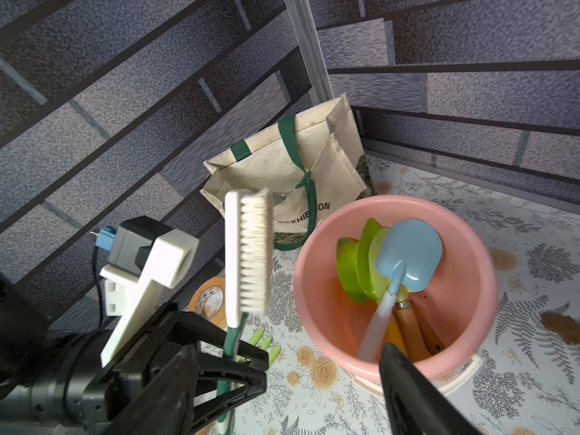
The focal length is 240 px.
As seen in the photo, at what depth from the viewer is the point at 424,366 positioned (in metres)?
0.225

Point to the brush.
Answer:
[248,256]

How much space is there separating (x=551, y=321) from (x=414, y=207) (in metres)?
0.241

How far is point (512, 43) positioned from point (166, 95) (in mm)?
574

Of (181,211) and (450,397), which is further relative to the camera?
(181,211)

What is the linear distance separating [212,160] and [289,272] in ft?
0.973

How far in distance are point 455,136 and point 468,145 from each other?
3.1 cm

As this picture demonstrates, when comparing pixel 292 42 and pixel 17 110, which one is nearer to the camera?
pixel 17 110

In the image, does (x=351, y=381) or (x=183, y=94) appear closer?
(x=351, y=381)

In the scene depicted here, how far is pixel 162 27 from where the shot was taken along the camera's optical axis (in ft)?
1.411

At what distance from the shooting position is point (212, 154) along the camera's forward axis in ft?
1.876

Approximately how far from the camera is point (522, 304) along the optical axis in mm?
365

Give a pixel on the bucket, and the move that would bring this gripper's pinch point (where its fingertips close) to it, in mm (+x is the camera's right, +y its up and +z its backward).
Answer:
[462,286], offset (206, -25, -199)

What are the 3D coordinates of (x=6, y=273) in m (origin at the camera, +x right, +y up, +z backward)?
(-0.497, -0.092, -0.417)

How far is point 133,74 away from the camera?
1.409ft

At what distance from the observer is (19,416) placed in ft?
0.536

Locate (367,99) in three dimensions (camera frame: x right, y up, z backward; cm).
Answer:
(19.2, 27.3, -61.1)

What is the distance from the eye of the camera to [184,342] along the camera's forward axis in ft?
0.634

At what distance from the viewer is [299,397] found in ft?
1.324
